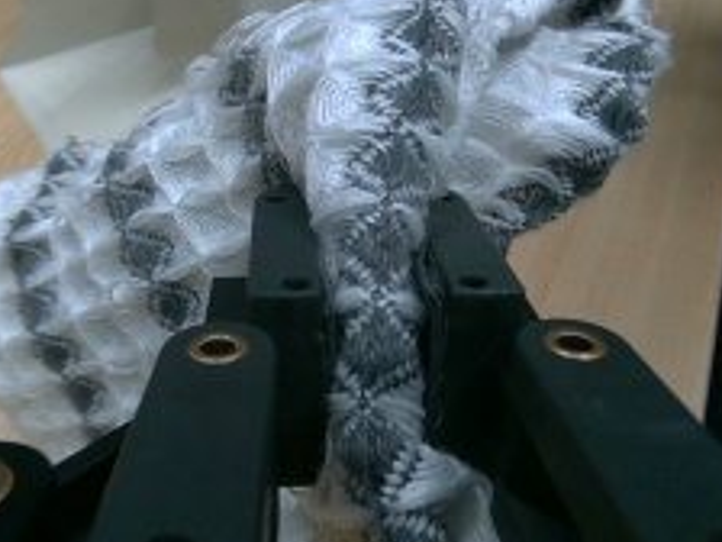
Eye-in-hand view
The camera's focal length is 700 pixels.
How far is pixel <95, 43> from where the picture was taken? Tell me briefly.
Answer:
In this image, the depth of pixel <95, 43> is roughly 0.354 metres.
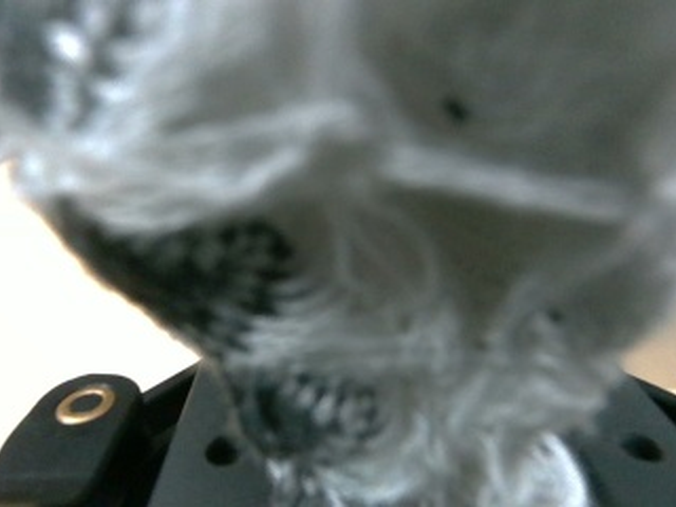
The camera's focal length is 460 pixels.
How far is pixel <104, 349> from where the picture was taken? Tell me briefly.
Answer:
In this image, the depth of pixel <104, 349> is roughly 0.247 metres.
